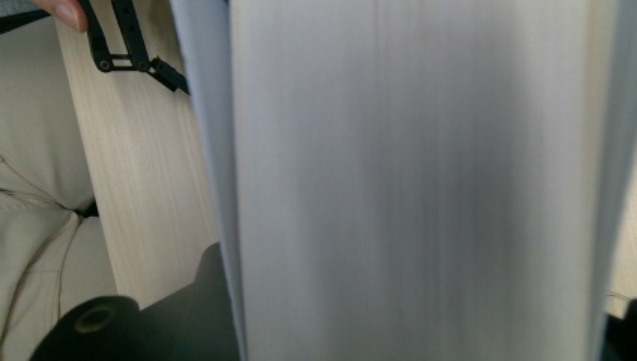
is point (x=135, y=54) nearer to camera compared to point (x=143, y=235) yes
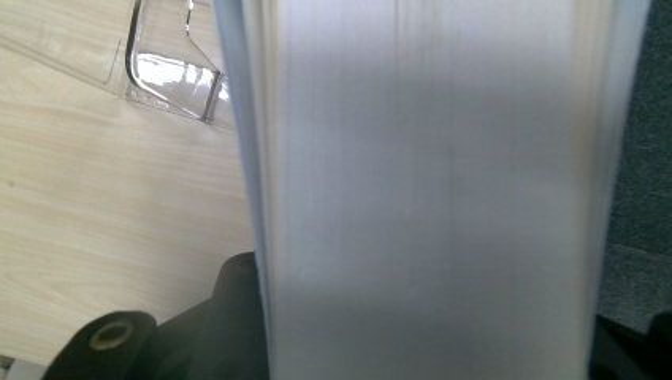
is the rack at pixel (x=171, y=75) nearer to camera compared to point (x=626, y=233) yes
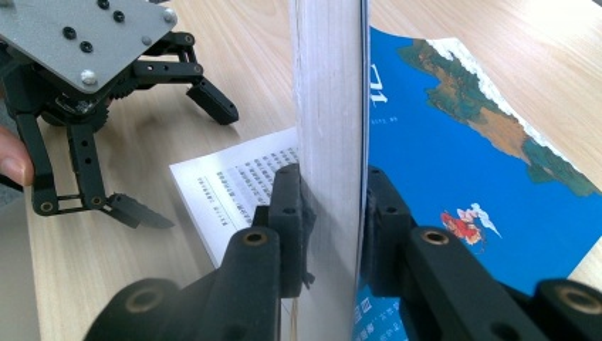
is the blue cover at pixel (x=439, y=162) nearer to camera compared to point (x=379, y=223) no
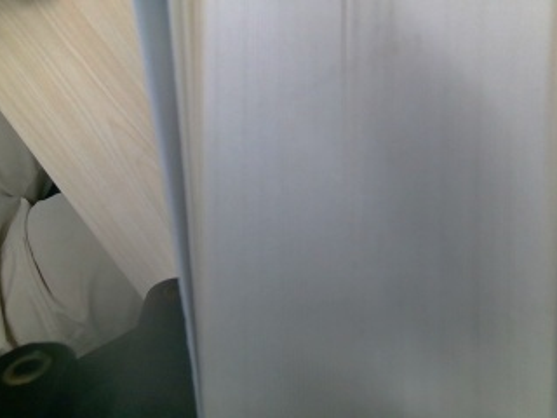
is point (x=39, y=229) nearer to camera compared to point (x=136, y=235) no
